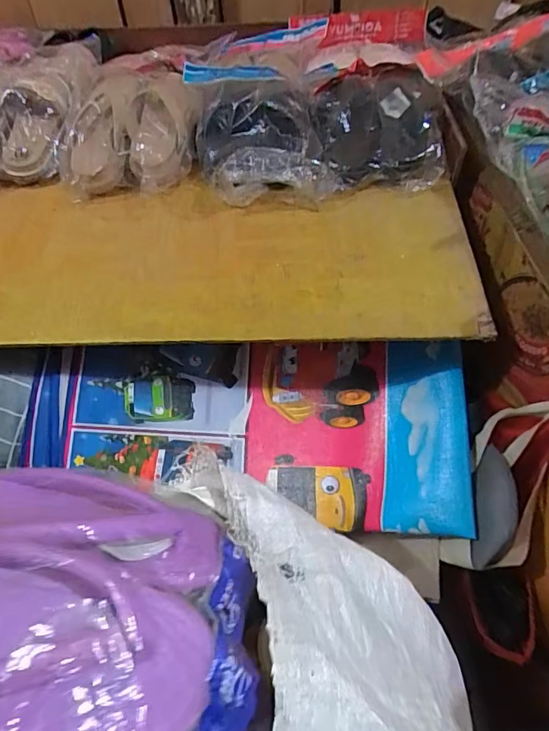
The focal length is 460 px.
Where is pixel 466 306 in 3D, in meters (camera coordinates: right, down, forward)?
(0.251, -0.078, 0.604)

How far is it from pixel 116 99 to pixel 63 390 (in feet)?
1.547

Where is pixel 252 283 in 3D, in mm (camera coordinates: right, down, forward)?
(-29, -109, 611)

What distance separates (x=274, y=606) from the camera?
1.198 feet

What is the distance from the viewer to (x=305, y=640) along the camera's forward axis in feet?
1.177

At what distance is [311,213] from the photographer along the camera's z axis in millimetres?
694

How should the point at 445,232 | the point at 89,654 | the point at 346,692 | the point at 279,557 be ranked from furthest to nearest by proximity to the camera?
the point at 445,232 > the point at 279,557 > the point at 346,692 > the point at 89,654

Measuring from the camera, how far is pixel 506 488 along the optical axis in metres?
0.595

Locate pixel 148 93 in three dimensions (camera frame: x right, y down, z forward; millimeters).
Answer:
(-204, -442, 747)

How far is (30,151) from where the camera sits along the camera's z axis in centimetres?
71.4

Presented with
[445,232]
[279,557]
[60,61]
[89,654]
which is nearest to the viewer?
[89,654]

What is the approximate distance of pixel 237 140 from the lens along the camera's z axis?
70.3 cm

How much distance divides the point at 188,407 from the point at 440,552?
0.412 metres

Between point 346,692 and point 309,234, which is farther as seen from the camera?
point 309,234

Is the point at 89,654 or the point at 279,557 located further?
the point at 279,557

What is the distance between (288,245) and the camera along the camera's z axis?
2.135 ft

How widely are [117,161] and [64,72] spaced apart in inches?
9.42

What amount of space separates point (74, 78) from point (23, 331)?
49.8 centimetres

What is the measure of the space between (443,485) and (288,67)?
0.792 m

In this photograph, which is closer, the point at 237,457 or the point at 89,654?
the point at 89,654

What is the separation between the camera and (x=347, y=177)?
0.691 m

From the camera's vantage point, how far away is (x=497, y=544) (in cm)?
57.2

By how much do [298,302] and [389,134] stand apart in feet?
1.022
